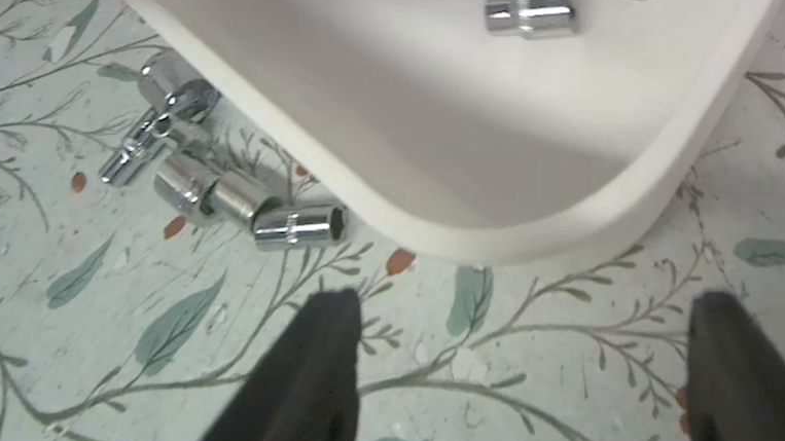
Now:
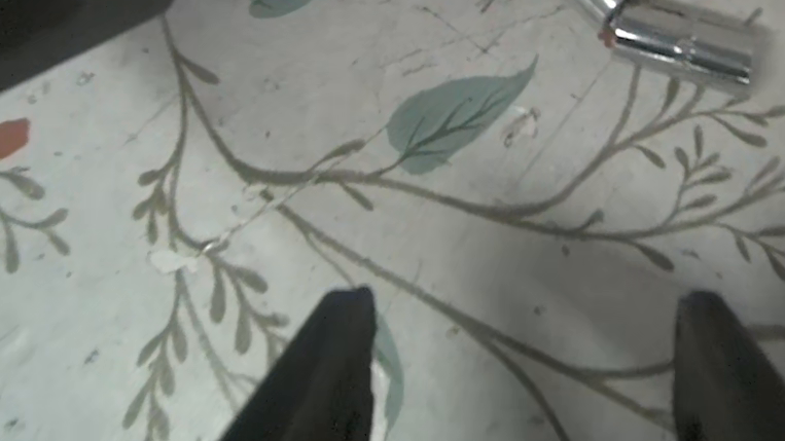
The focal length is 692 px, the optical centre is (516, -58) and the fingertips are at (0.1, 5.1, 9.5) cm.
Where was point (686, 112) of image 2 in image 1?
[314, 269]
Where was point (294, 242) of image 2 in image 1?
out of view
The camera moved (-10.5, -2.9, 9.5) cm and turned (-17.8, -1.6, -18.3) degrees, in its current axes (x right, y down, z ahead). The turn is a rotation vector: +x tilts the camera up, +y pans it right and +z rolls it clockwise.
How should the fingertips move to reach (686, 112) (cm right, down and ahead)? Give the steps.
Same point in image 1: (314, 269)
Lens distortion: small
Without the rotation = (314, 269) rotated by (17.8, 1.6, 18.3) degrees = (297, -33)
Disparity in x = 297 − 686 = -389 px
Pixels from centre = 297 − 516 = -219 px
Depth = (focal length × move right − pixels from centre × move ahead) ÷ disparity = (692 × (-10.5) − (-219) × 9.5) ÷ (-389) = (-7266 − (-2080.5)) ÷ (-389) = -5185.5 ÷ (-389) = 13.3 cm
Right of the camera ≈ 3.3 cm
Down from the camera ≈ 3.1 cm
From the fingertips = (right, down, depth) − fingertips = (3.3, 3.1, 13.3) − (0.1, 5.1, 9.5) = (3.2, -2.0, 3.8) cm
If I closed now, would that point be between the fingertips? no
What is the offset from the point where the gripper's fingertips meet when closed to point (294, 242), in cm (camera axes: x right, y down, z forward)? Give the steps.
Same point in image 1: out of view, so can't triangulate
Estimated depth ≈ 13.5 cm
Right of the camera ≈ -4.3 cm
Down from the camera ≈ 5.5 cm
From the fingertips = (right, down, depth) − fingertips = (-4.3, 5.5, 13.5) − (0.1, 5.1, 9.5) = (-4.4, 0.4, 4.0) cm
If I closed now, would that point be between the fingertips? no
